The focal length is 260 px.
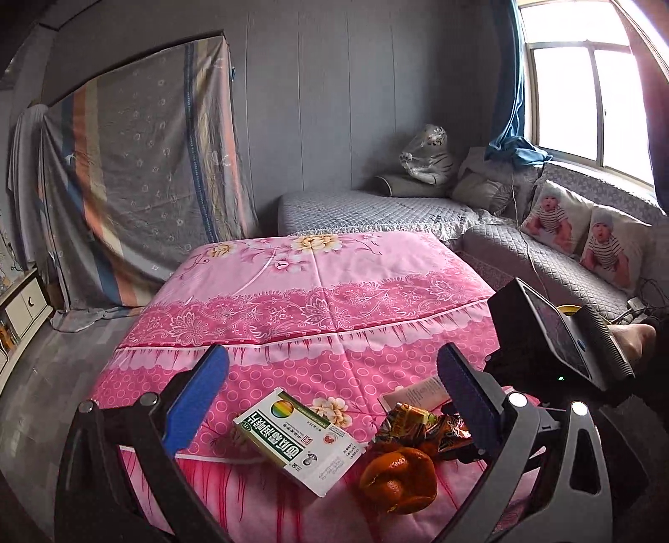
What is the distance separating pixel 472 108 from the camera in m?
1.940

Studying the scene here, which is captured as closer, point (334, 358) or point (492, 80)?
point (334, 358)

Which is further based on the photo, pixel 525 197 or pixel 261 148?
pixel 261 148

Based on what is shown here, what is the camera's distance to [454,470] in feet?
0.565

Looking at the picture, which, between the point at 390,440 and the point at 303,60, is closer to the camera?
the point at 390,440

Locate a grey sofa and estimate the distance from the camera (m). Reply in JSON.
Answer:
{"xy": [545, 259], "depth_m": 0.866}

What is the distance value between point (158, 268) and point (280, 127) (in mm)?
1330

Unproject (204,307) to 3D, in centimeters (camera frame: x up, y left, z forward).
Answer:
(-6.5, 23.6, 42.6)

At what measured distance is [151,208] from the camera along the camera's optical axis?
1.225 metres

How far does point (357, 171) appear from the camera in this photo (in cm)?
201.2

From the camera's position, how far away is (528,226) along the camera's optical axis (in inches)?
45.94

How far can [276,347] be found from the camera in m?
0.353

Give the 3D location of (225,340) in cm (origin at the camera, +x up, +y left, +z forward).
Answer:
(-10.5, 16.5, 35.9)

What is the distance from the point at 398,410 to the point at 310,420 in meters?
0.084

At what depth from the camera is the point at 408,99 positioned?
5.937 ft

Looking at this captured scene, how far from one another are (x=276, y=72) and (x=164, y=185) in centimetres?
117.4

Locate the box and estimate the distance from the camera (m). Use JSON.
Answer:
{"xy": [299, 444], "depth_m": 0.194}

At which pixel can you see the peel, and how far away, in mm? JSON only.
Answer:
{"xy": [398, 477], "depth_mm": 153}

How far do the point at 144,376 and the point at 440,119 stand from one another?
8.546ft

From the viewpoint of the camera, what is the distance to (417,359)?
32.2cm
